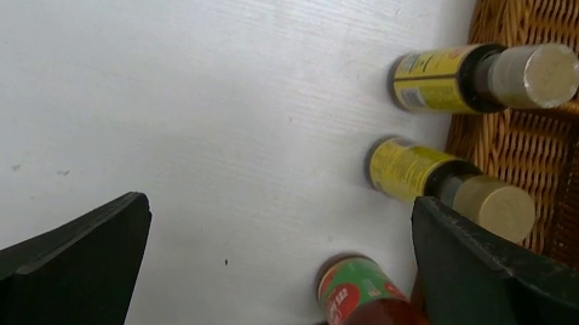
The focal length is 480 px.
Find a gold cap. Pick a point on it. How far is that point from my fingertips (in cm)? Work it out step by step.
Where the fingertips would meet: pixel (277, 206), depth: about 14.9 cm
Gold cap: pixel (493, 203), depth: about 20.6 cm
Ahead = object depth - fingertip depth = 20.6 - 14.9 = 5.7 cm
Right of the fingertips: about 9.2 cm
Down from the fingertips: about 0.5 cm
Straight-line distance = sqrt(ahead^2 + right^2 + down^2) = sqrt(5.7^2 + 9.2^2 + 0.5^2) = 10.8 cm
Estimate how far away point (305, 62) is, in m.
0.34
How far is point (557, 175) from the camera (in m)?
0.37
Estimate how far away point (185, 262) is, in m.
0.34
